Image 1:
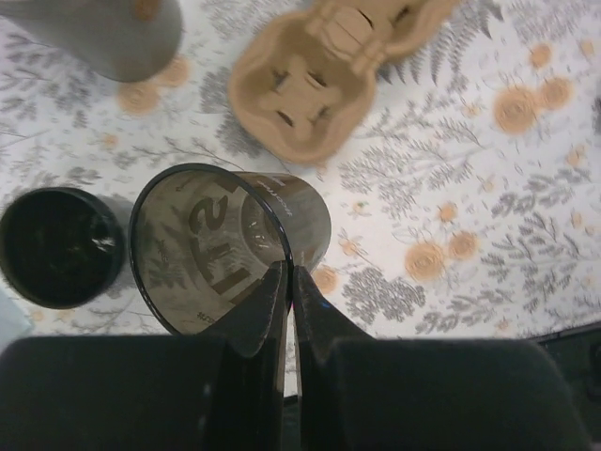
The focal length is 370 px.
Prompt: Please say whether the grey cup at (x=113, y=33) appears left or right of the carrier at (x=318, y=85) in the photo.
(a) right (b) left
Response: b

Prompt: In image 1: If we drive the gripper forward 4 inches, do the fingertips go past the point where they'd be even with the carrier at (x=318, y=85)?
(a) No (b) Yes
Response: a

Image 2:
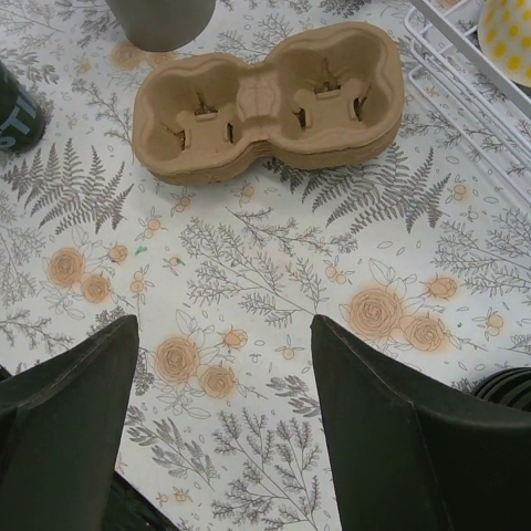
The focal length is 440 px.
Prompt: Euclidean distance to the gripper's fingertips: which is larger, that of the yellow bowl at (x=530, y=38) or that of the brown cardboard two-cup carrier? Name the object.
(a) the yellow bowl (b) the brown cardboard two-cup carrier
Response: a

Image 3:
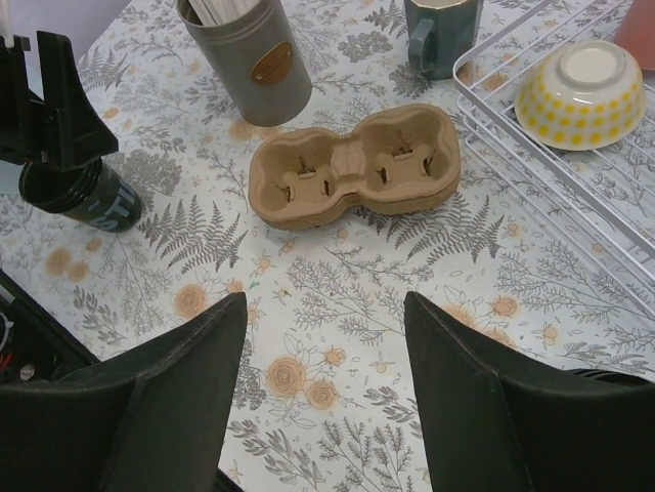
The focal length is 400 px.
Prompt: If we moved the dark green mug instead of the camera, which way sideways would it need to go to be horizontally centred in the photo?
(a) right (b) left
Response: b

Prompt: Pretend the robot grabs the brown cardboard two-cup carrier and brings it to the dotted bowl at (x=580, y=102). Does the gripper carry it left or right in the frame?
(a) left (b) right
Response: b

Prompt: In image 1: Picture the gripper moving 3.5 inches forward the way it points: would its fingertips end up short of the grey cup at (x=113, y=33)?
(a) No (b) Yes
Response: b

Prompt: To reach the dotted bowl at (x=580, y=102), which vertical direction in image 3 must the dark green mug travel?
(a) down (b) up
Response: a

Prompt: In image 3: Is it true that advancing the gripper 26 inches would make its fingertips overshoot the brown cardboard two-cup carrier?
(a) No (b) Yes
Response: b

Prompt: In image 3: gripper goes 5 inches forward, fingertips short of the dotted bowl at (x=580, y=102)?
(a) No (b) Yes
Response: b

